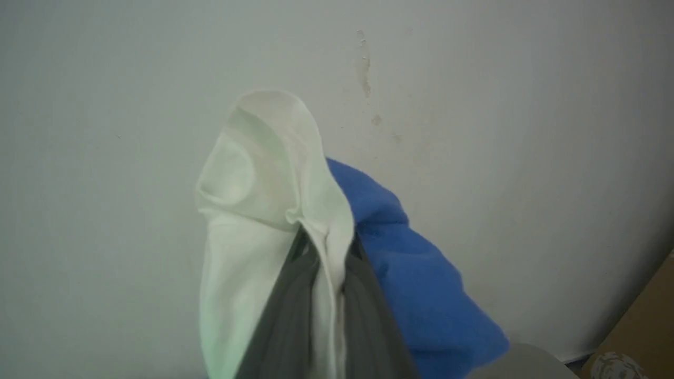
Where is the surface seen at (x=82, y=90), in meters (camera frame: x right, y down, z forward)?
(-0.326, -0.117, 0.321)

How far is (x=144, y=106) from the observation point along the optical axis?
1.117 ft

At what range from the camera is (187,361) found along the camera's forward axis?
0.517m

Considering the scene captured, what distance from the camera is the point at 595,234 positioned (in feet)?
1.978

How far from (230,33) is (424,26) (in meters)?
0.266

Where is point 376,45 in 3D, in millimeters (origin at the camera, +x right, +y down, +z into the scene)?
(57, -192, 366)

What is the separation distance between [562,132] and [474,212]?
0.737ft

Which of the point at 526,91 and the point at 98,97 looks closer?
the point at 98,97

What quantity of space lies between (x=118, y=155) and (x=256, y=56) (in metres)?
0.240

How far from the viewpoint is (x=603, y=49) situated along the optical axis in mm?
453

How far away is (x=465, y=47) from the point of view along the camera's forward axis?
392 mm

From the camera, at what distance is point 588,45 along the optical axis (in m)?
0.444

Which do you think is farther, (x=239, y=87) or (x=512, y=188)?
(x=512, y=188)

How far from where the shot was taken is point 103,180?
0.368 metres

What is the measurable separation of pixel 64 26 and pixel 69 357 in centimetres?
58.9

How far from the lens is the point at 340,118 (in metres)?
0.396

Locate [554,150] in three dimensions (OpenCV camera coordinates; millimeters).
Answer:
(425, -61, 493)

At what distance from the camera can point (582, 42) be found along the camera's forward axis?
440 mm

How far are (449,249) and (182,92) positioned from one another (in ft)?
1.758

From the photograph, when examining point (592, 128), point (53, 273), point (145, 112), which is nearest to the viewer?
point (145, 112)

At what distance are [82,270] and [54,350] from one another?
217 millimetres

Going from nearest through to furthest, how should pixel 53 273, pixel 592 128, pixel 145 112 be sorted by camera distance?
pixel 145 112
pixel 53 273
pixel 592 128

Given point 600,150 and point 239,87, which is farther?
point 600,150
